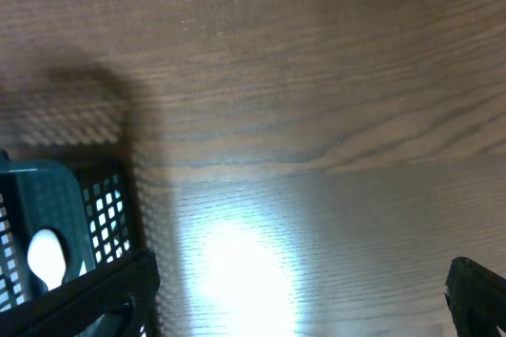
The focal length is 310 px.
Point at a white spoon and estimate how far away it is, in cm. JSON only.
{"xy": [46, 252], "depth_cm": 29.3}
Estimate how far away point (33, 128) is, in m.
0.279
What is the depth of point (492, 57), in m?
0.272
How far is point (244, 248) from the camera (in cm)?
30.8
